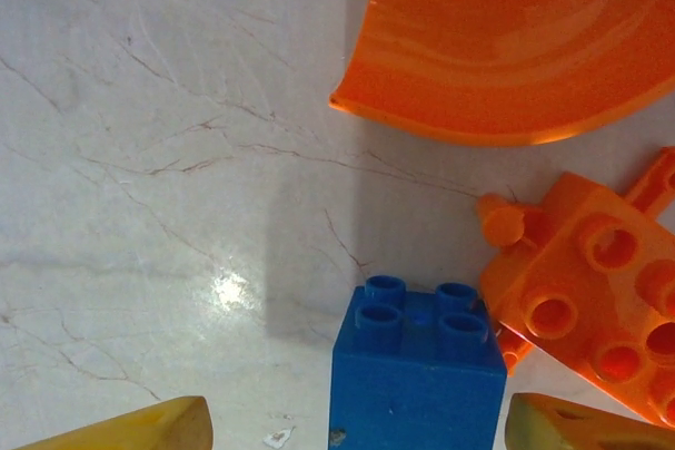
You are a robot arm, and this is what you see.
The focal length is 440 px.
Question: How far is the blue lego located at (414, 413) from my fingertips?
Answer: 1.6 centimetres

